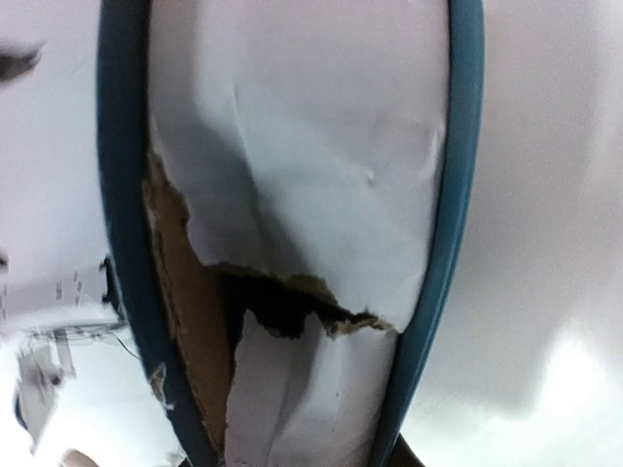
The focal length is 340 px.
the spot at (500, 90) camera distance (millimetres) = 160
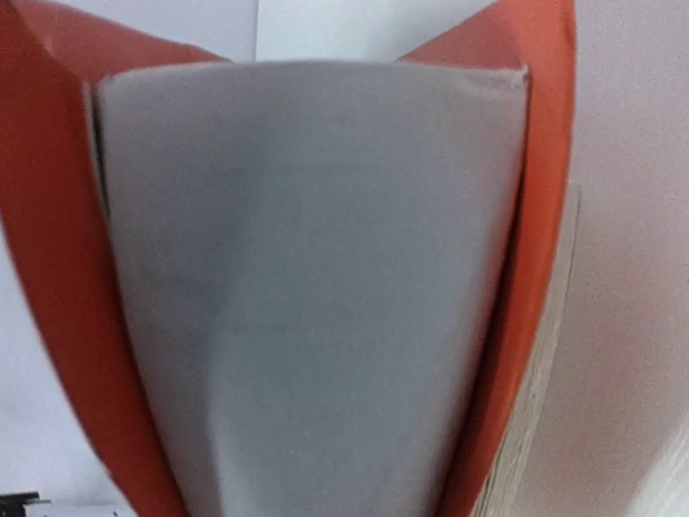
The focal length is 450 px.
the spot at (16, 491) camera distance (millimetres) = 441
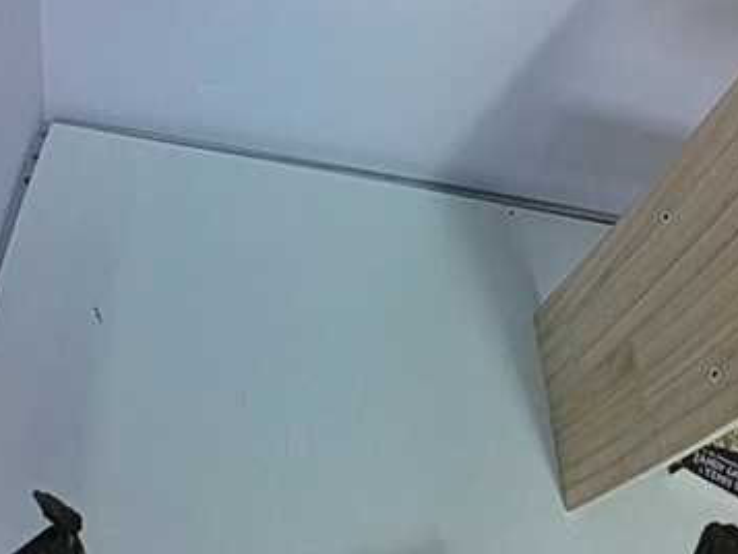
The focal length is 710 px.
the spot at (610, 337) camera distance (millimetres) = 543
